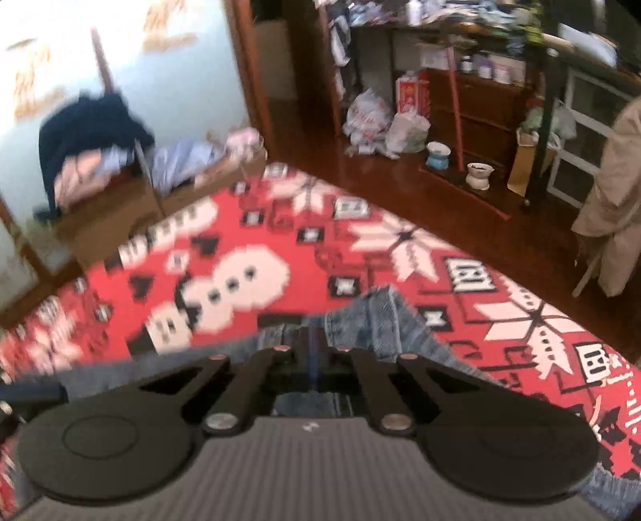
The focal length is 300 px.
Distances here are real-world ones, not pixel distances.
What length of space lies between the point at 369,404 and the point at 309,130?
2081 millimetres

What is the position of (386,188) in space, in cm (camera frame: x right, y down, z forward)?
(34.5, -32.9, 126.7)

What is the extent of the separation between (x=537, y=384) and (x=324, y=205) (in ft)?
0.79

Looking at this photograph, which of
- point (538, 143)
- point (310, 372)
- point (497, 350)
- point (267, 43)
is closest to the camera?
point (310, 372)

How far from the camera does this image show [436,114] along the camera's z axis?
1.25 meters

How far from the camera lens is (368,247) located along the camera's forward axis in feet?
0.79

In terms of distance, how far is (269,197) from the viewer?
1.036 ft

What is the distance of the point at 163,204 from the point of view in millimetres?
1018

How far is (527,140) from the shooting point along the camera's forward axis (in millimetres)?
915

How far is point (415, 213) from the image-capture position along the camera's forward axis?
1.11 meters

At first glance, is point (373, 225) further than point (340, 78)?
No

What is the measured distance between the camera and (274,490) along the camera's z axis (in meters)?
0.04

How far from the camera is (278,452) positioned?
4.7 cm

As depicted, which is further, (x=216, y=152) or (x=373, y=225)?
(x=216, y=152)

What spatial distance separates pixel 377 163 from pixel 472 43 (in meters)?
0.81

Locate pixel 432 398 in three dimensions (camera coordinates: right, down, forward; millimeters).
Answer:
(29, 33, 61)

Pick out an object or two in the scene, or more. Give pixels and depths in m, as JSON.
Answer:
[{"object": "jeans", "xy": [380, 321], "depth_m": 0.169}, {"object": "blanket", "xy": [248, 272], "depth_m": 0.235}]

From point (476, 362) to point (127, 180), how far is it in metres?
1.11
